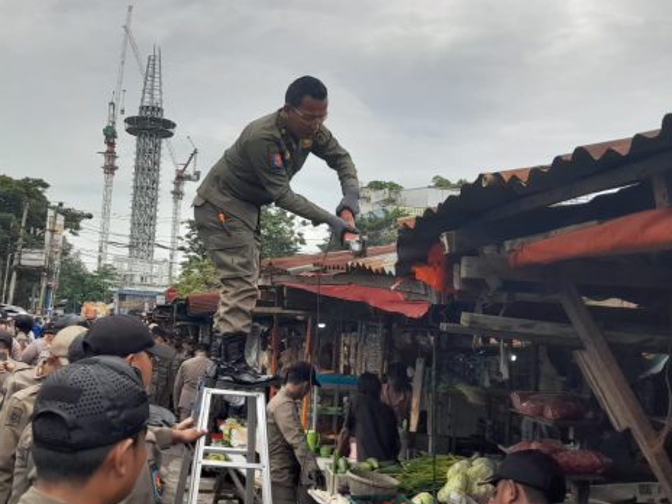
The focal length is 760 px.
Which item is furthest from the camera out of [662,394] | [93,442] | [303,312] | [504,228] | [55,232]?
[55,232]

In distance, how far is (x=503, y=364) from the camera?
752 centimetres

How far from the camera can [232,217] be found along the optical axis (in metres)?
5.40

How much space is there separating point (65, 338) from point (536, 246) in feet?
10.4

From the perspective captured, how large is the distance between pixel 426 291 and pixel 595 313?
1.30 meters

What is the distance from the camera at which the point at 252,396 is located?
5.15m

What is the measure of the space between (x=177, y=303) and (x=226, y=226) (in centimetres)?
1598

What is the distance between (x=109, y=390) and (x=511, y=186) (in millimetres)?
2261

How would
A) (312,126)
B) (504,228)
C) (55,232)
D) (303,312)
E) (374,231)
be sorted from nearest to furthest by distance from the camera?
(504,228) < (312,126) < (303,312) < (374,231) < (55,232)

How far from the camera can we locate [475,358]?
991 cm

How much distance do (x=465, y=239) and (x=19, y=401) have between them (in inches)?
106

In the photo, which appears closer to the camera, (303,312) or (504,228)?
(504,228)

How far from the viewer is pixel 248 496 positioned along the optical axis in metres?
4.95

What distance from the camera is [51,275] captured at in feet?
189

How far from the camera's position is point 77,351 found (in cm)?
420

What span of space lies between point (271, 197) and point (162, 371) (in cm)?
912

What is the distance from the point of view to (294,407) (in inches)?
277

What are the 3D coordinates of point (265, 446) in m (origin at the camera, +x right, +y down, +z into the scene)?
(-0.45, 1.24, 4.86)

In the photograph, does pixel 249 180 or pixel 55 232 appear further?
pixel 55 232

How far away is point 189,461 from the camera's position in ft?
16.1

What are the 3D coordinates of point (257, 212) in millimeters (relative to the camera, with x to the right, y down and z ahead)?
(-576, -290, 5529)

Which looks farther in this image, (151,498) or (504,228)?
(504,228)

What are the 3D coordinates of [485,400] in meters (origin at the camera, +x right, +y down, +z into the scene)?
(1.74, 1.73, 8.97)
